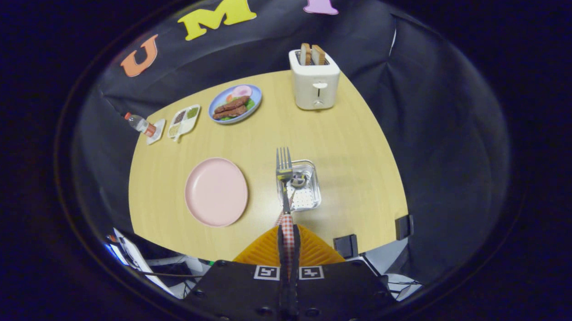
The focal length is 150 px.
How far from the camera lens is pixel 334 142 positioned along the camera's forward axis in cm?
37.7

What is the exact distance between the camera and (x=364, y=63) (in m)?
0.519

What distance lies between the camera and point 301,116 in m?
0.425

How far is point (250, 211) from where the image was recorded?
0.325 metres

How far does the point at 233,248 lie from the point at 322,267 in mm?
331

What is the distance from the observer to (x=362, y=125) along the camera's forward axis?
0.393 m

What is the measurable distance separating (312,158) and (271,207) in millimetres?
172

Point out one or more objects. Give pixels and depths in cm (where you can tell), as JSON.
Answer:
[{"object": "blue plate", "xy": [235, 104], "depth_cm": 42.1}, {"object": "small divided tray", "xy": [184, 120], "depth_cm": 44.9}, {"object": "fork", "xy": [284, 171]}, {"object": "white toaster", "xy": [314, 85], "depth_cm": 30.8}, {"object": "bottle", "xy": [140, 123]}, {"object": "desk", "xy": [350, 151], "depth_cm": 36.2}]

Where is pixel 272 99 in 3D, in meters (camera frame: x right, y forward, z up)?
(-0.046, 0.467, 0.245)

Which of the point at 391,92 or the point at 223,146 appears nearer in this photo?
the point at 223,146

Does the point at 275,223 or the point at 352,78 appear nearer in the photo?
the point at 275,223

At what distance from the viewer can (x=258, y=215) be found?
1.050 feet

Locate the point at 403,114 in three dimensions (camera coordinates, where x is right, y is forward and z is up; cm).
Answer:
(63.3, 56.9, 29.1)

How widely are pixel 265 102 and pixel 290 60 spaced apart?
193 mm

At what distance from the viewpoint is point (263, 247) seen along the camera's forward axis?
9.1 centimetres

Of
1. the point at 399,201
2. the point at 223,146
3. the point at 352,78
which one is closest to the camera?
the point at 399,201

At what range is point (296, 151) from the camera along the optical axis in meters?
0.378

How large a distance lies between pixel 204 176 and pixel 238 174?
0.376 ft
